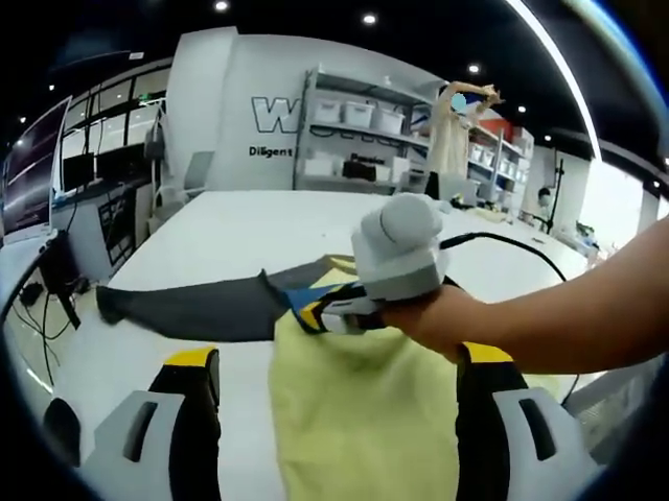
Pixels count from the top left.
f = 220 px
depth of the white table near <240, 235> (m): 0.51
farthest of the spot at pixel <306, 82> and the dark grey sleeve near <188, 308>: spot at pixel <306, 82>
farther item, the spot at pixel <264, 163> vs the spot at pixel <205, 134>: spot at pixel <264, 163>
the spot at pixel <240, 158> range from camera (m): 2.26
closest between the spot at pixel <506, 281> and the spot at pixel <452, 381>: spot at pixel <452, 381>
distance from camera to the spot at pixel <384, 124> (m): 2.01
